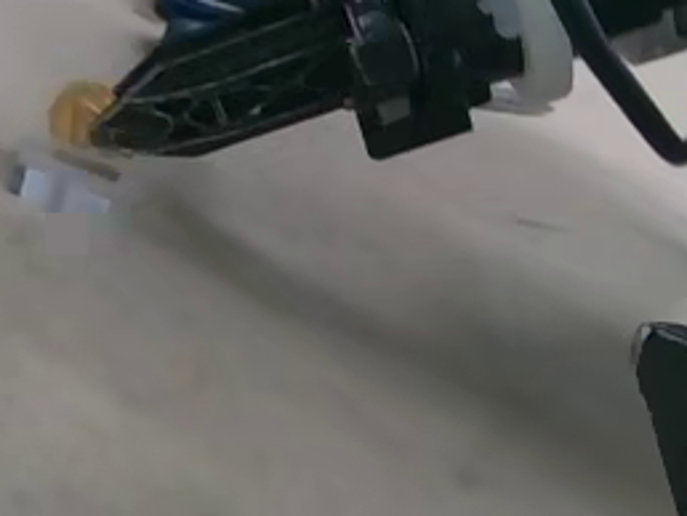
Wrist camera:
If I'm looking through this camera, how far away is point column 73, row 426?
(A) 37.1 cm
(B) 23.3 cm
=> (B) 23.3 cm
If I'm looking through this camera, how far away is point column 153, row 160?
(A) 17.2 cm
(B) 32.5 cm
=> (B) 32.5 cm
If I'm looking through this camera, how far away is point column 485, row 107?
(A) 27.5 cm
(B) 49.2 cm
(C) 15.4 cm
=> (A) 27.5 cm
If I'm looking through this camera, how far away is point column 501, row 379?
(A) 31.1 cm
(B) 45.6 cm
(C) 66.8 cm
(D) 21.2 cm
=> (A) 31.1 cm
